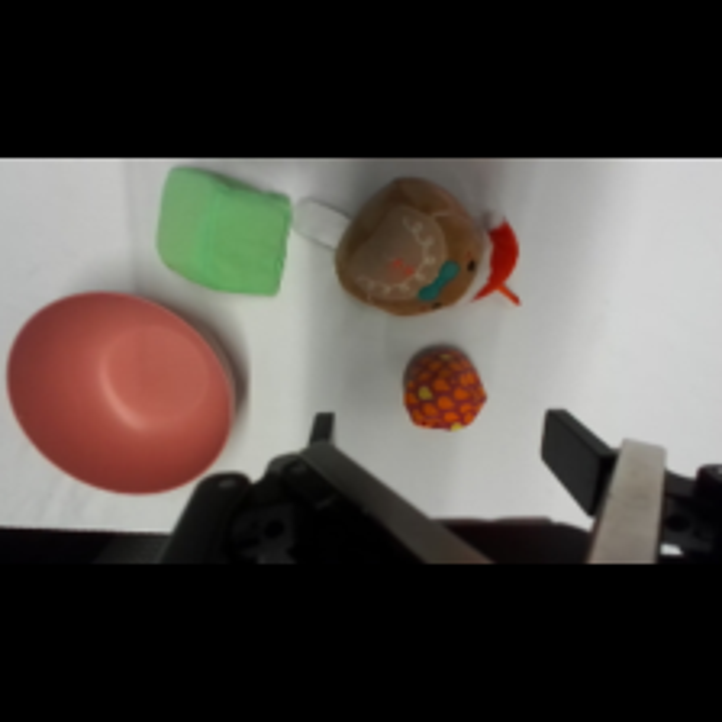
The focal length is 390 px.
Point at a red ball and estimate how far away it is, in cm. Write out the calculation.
Location: (446, 388)
Endpoints: (444, 346), (444, 430)
Apparent span = 430 - 346 = 84 px
True span ≈ 7.2 cm
Distance from the camera = focal length × true span / apparent span = 390 × 7.2 / 84 = 33.4 cm
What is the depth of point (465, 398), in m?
0.318
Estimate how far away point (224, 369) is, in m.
0.310
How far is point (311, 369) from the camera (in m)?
0.366
